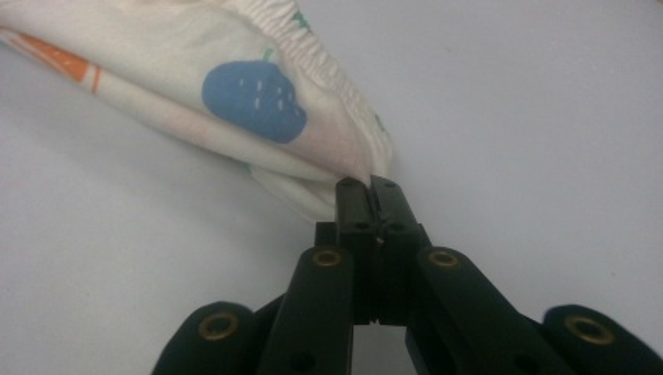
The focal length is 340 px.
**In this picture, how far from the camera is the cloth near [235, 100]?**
Around 9.9 cm.

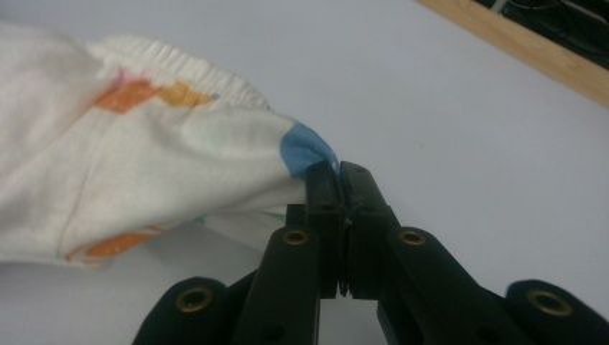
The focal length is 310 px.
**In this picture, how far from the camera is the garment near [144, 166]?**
Around 9.9 cm.

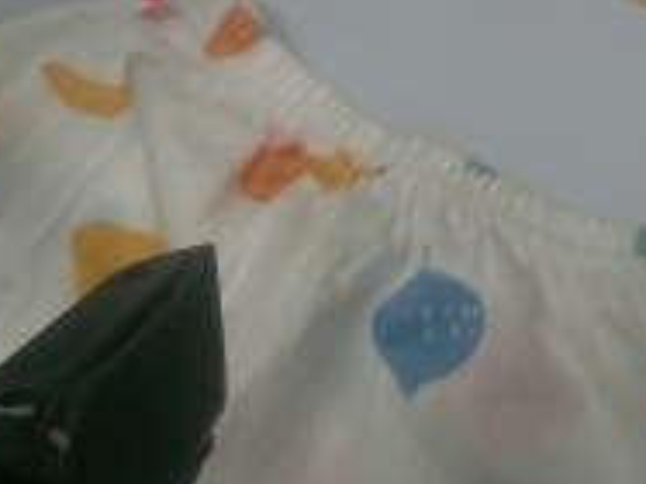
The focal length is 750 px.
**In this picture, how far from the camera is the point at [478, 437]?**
Around 16.7 cm.

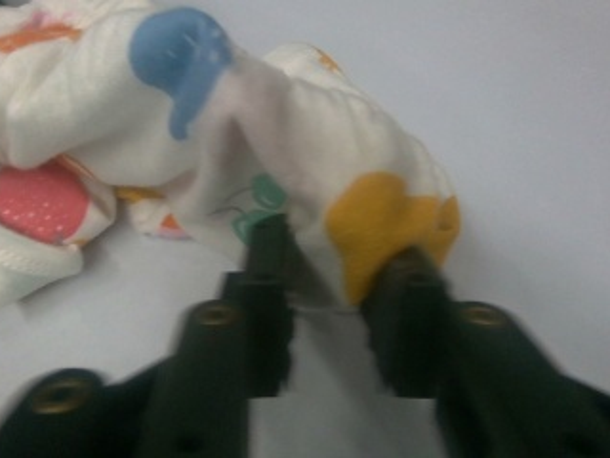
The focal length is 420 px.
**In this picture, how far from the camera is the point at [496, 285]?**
Around 12.9 cm.

